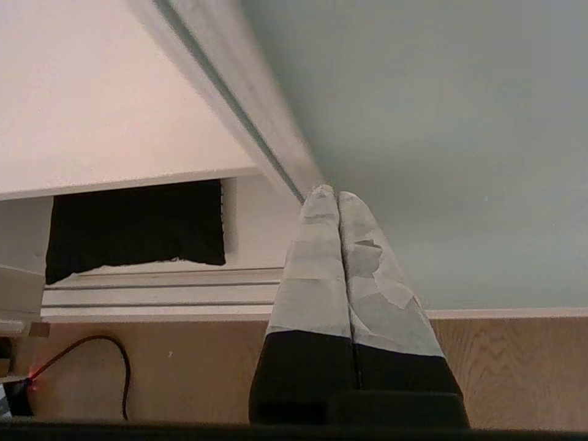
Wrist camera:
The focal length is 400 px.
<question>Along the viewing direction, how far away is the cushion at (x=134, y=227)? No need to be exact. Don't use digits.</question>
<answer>eighty-two centimetres</answer>
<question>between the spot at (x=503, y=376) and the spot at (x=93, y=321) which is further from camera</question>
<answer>the spot at (x=93, y=321)</answer>
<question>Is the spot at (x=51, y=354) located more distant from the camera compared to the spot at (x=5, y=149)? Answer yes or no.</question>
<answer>yes</answer>
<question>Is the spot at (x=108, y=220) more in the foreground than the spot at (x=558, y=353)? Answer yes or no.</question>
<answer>no</answer>
